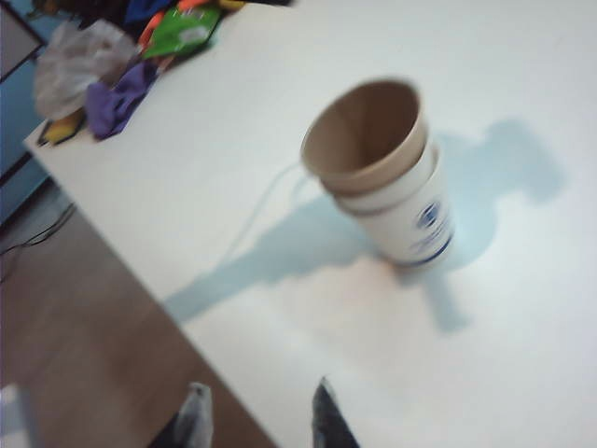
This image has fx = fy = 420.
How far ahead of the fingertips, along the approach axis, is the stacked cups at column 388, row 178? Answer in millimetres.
154 mm along the approach axis.
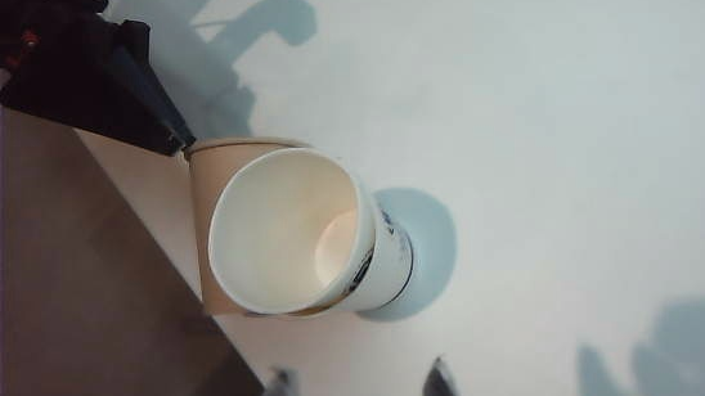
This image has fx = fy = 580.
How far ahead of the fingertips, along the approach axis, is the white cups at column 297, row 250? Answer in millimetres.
198 mm along the approach axis.
